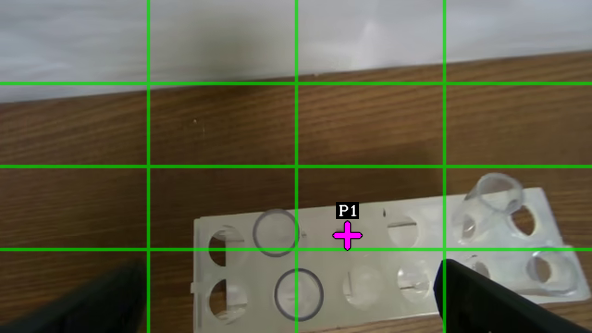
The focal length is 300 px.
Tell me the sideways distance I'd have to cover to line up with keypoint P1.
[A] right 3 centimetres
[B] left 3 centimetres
[A] right 3 centimetres
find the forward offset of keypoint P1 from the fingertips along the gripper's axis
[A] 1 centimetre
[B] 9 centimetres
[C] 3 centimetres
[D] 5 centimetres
[D] 5 centimetres
